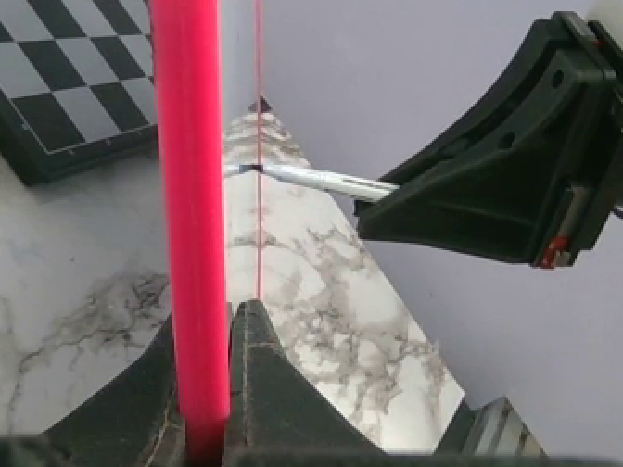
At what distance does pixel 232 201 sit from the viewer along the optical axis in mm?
541

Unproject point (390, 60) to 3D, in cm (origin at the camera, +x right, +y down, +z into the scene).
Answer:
(7.5, -16.7, 70.8)

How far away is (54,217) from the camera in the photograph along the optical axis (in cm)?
37.4

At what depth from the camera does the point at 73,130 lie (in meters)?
0.394

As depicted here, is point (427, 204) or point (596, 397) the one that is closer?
point (427, 204)

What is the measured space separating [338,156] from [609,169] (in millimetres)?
448

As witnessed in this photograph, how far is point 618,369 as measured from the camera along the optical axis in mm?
689

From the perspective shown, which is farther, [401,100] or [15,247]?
[401,100]

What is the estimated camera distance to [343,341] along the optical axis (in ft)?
1.825

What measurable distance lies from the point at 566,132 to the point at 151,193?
25.6 cm

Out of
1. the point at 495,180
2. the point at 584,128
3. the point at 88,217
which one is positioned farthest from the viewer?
the point at 88,217

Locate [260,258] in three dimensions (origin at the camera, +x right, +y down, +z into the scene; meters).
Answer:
(-0.038, 0.018, 0.526)

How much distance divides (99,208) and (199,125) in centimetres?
35.0

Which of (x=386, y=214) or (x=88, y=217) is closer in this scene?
(x=386, y=214)

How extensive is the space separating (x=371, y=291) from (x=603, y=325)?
22.0cm

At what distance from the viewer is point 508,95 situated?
0.331 m

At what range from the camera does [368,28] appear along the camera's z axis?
2.330 ft

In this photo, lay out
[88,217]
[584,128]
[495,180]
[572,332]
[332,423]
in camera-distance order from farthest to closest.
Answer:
[572,332]
[88,217]
[495,180]
[584,128]
[332,423]

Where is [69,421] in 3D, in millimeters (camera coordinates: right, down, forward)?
(-29, 22, 84)

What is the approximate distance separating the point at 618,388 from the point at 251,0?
518 millimetres

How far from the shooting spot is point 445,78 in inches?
27.27

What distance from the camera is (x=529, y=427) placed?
0.728 m

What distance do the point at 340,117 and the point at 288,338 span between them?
309mm
